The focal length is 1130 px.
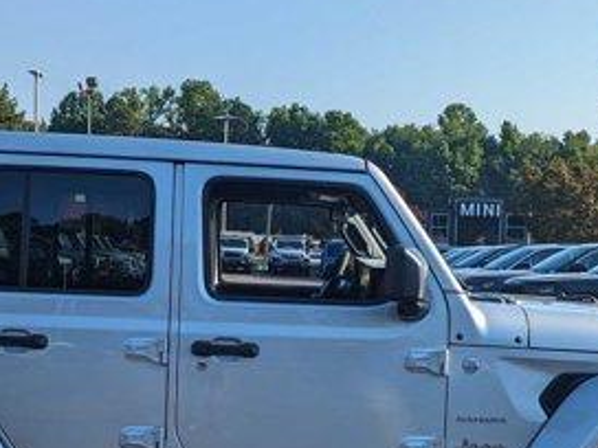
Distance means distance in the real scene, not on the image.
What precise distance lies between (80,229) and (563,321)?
6.72 ft

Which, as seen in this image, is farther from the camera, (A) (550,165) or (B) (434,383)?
(A) (550,165)

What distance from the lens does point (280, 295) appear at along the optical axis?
4.66 m

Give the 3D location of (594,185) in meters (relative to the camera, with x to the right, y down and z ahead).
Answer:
(16.45, -2.10, 64.08)

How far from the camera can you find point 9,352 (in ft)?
14.6

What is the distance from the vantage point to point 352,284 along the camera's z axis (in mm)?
4670

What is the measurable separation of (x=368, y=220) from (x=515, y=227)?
71725mm

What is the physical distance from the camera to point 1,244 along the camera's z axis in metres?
4.56

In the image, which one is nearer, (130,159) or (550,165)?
(130,159)

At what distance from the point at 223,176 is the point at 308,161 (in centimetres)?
37

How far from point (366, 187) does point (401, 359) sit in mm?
730

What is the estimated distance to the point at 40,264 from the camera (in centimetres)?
457

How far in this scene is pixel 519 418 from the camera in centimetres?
452

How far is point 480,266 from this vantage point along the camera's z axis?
1012 inches

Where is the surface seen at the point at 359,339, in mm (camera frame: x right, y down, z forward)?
(241, 463, 4515)

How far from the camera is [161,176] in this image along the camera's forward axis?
15.2 ft

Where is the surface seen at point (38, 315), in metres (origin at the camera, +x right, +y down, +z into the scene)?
(-1.05, 0.37, 4.49)

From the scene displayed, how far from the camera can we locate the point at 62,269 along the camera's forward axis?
180 inches

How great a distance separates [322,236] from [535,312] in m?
0.98

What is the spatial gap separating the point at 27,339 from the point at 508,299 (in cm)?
216
